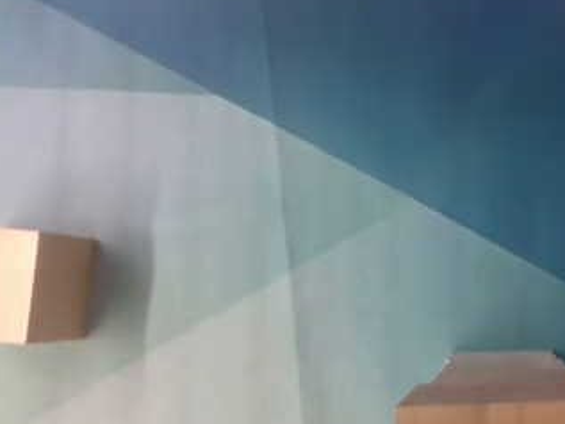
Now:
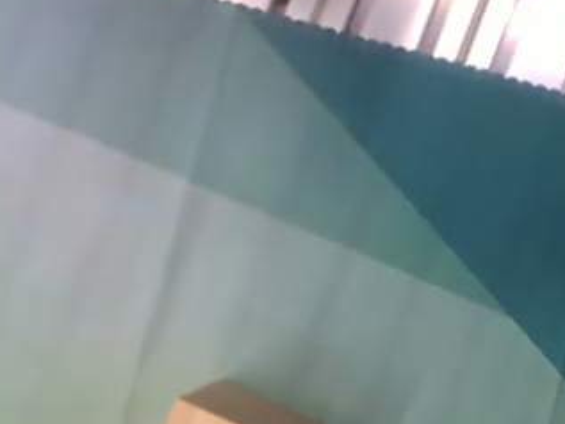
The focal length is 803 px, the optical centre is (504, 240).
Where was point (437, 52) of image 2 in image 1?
out of view
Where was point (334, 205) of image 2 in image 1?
[42, 61]
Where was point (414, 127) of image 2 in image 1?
out of view
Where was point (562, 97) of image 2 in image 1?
out of view
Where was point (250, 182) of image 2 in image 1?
out of view
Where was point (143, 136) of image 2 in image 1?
out of view
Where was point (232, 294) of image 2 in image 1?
out of view
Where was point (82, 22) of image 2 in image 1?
out of view
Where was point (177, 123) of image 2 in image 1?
out of view
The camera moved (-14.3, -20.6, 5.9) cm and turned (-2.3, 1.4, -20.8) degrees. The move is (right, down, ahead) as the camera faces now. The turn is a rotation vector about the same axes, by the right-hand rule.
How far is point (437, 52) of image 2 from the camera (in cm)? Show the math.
In image 1: out of view, so can't triangulate
Depth ≈ 42.7 cm
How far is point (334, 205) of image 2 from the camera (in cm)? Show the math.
In image 1: (42, 61)
Lens distortion: small
With the camera's turn undone = (42, 61) rotated by (2.3, -1.4, 20.8) degrees = (112, -136)
Disparity in y = -136 - 205 = -341 px
Pixels from centre = -136 - 240 = -376 px
Depth = (focal length × move down - pixels from centre × move ahead) / disparity = (803 × (-20.6) - (-376) × 5.9) / (-341) = (-16541.8 - (-2218.4)) / (-341) = -14323.4 / (-341) = 42.0 cm
